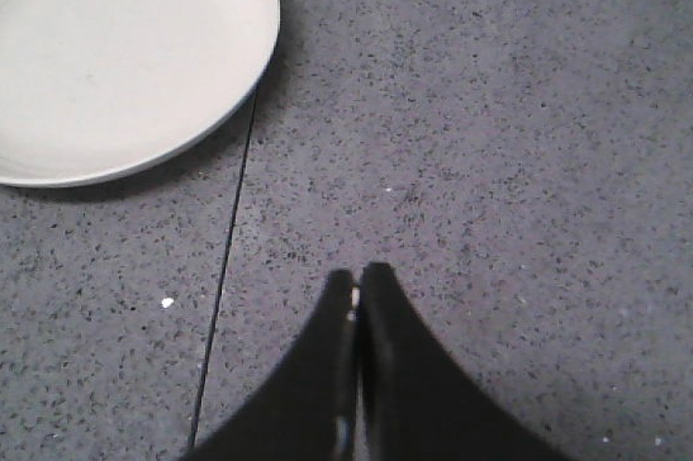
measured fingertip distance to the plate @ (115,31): 29.2 cm.
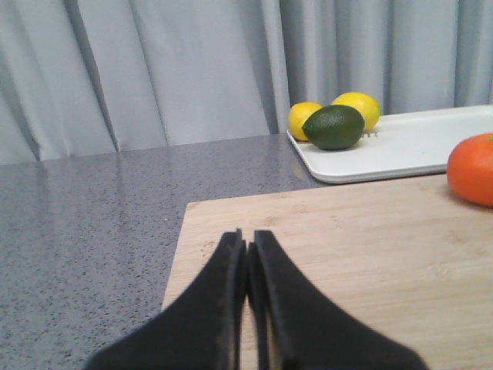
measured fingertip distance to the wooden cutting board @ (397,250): 19.2 cm.
